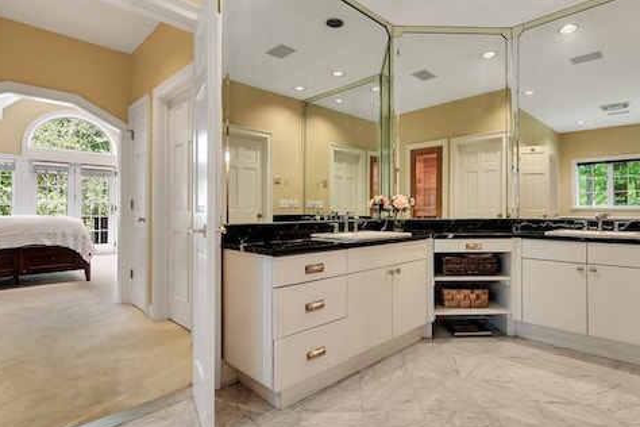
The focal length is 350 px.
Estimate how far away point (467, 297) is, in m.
2.83
